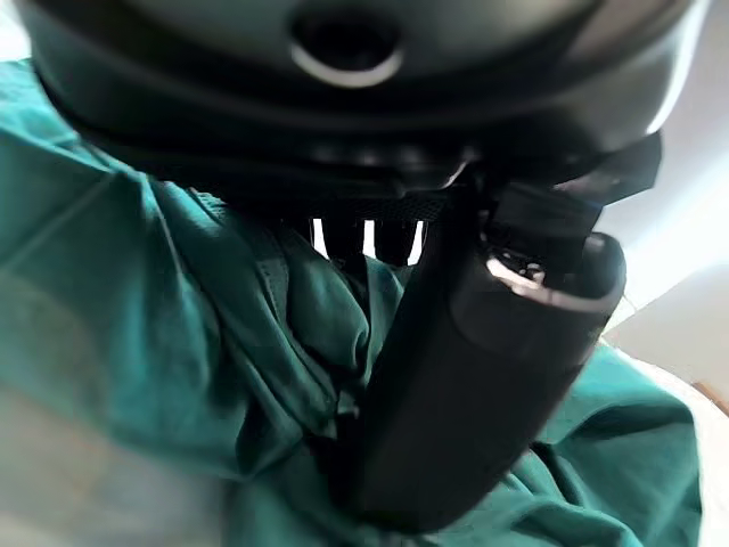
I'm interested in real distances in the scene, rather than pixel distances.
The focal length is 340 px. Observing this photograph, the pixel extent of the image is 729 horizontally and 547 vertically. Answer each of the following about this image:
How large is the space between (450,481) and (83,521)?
0.300ft

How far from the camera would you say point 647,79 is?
49 millimetres

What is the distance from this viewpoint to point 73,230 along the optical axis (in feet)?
0.312

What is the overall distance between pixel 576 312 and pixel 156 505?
111 millimetres

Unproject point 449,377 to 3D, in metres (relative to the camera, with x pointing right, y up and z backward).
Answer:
(0.014, -0.019, -0.073)

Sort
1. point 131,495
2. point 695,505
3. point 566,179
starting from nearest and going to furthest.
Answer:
point 566,179 → point 131,495 → point 695,505

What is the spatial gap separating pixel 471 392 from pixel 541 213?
0.129 feet

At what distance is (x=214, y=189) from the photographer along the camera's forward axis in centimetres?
7.0

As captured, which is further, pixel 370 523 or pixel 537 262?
pixel 370 523

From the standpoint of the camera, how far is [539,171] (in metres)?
0.064

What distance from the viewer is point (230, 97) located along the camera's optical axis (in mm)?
49

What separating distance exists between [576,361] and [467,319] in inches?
0.99

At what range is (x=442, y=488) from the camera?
0.286ft

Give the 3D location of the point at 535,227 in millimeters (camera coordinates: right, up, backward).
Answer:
(31, 12, -68)

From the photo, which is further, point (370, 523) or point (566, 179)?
point (370, 523)

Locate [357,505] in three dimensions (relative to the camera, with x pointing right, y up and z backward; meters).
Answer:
(-0.007, -0.059, -0.093)

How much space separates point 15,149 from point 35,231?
2.2 centimetres

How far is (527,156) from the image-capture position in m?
0.062

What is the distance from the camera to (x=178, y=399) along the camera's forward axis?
0.297 feet

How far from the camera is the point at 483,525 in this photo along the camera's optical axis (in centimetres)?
10.2

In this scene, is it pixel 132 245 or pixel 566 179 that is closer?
pixel 566 179

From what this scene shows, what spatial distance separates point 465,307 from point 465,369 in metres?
0.014

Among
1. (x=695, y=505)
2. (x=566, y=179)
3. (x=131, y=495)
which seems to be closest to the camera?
(x=566, y=179)
